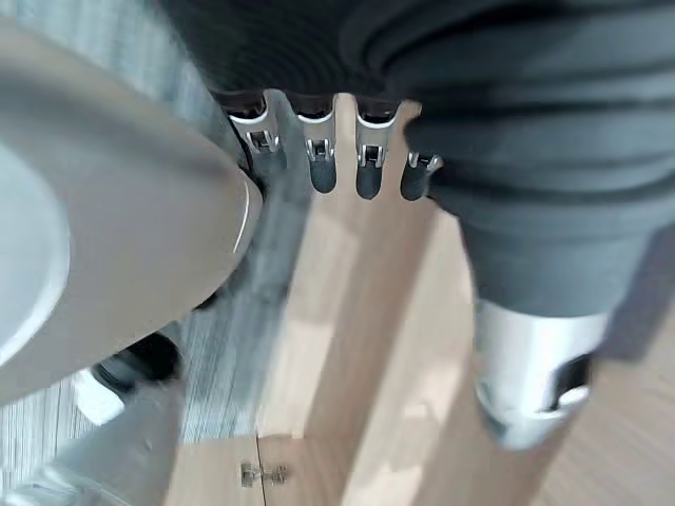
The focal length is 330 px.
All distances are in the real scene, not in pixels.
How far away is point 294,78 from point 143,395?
0.36 meters

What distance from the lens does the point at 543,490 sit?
494mm

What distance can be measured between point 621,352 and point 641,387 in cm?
8.5

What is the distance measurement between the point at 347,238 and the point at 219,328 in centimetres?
34.1

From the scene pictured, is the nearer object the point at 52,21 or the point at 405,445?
the point at 405,445

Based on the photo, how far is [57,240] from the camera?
0.12 metres

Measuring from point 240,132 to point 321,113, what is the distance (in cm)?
3.3

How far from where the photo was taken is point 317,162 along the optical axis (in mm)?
163

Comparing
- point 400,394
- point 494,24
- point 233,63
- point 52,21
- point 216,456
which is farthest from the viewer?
point 216,456

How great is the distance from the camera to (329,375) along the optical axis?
0.78 meters

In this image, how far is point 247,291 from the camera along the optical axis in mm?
719

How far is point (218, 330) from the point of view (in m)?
0.73

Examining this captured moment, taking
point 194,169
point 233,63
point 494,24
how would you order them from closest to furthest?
point 494,24 < point 233,63 < point 194,169

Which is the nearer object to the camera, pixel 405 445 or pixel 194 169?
pixel 194 169

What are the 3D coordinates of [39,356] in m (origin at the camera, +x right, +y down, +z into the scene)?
(-0.121, 0.034, 0.133)

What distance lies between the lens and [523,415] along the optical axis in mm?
74

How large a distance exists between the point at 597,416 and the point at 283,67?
0.59 metres

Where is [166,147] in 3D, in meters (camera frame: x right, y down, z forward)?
(-0.092, -0.065, 0.176)

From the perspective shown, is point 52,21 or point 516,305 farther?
point 52,21

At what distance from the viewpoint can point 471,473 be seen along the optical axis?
42.9 centimetres

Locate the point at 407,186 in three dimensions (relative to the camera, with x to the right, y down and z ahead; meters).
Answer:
(0.032, -0.042, 0.162)

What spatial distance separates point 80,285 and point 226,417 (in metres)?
0.77

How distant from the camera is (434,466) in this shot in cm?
40.2
